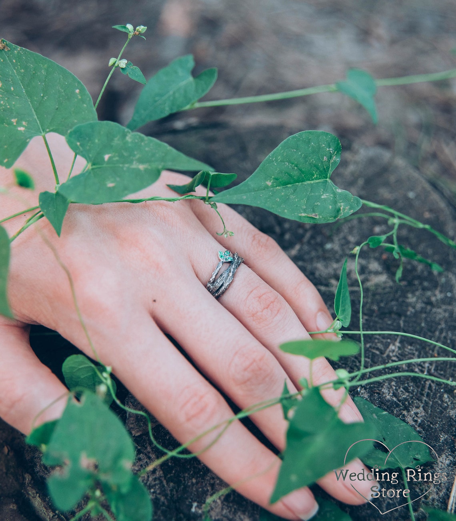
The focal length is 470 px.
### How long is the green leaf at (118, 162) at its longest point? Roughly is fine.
2 in

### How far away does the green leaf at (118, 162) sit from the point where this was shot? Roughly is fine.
6 in

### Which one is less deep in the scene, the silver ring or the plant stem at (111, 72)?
The plant stem

